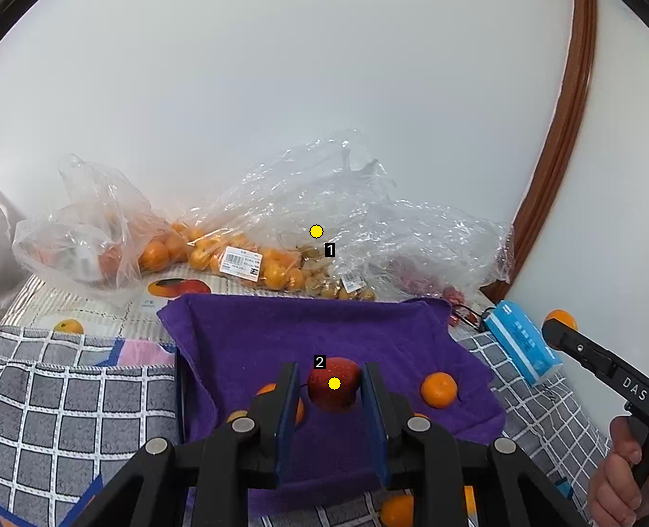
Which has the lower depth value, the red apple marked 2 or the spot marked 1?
red apple marked 2
